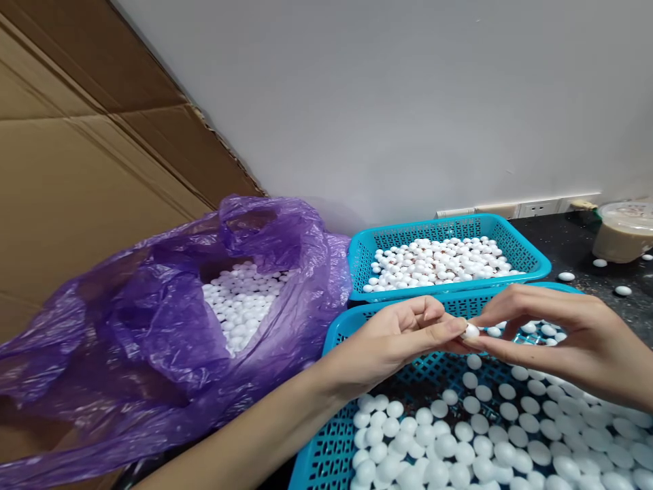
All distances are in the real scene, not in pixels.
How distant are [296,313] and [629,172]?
2.241 feet

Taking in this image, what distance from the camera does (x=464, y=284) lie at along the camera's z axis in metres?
0.26

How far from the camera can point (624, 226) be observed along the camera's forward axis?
6.44 inches

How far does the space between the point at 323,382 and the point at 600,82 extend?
0.73 m

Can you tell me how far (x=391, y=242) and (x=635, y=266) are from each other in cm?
39.9

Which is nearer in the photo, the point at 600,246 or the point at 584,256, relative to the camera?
the point at 600,246

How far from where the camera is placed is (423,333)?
144 mm

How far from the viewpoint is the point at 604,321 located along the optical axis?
77 millimetres

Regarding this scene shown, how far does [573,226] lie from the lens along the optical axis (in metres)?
0.29

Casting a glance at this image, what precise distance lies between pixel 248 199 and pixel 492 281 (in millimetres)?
404

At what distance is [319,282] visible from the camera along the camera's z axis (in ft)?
0.81

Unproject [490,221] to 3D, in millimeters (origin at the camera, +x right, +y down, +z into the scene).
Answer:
(292, -58, 330)

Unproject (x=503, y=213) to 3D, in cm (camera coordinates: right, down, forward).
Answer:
(37.1, -9.3, 37.4)

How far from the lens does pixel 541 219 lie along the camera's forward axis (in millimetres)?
349

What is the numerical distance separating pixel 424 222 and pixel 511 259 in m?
0.18

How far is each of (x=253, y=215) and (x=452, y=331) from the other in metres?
0.43

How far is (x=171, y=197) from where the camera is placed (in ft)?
1.66

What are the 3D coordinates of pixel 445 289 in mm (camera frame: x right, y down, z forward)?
(159, 83, 269)

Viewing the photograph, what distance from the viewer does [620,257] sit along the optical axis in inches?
7.78
